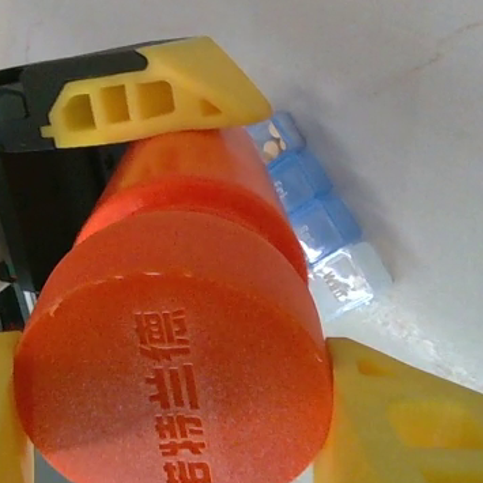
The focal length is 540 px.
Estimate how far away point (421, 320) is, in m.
0.27
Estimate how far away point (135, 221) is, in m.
0.09
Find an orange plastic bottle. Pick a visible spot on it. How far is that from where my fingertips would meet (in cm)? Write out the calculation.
Where the fingertips would meet: at (177, 368), depth ≈ 9.4 cm
Orange plastic bottle: at (174, 377), depth ≈ 7.9 cm
Forward = object depth − fingertip depth = 7.9 − 9.4 = -1.5 cm
Right of the fingertips ≈ -0.1 cm
Down from the fingertips ≈ -0.4 cm
Total distance = √(forward² + right² + down²) = √((-1.5)² + (-0.1)² + (-0.4)²) = 1.6 cm
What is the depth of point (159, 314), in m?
0.08
